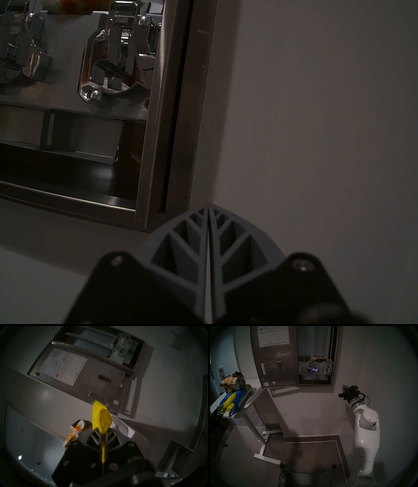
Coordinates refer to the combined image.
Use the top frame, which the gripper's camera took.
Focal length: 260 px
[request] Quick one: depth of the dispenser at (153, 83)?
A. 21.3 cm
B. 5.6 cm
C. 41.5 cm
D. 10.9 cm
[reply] A. 21.3 cm
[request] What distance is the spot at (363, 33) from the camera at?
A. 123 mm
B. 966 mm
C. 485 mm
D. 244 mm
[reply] D. 244 mm
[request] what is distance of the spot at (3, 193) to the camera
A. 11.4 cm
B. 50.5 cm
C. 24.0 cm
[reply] C. 24.0 cm
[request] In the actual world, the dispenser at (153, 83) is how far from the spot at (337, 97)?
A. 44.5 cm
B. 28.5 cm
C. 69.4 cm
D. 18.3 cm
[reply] D. 18.3 cm
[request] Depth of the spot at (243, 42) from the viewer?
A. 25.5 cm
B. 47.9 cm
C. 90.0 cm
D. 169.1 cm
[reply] A. 25.5 cm
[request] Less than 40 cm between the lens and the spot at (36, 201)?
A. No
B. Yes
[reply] B. Yes
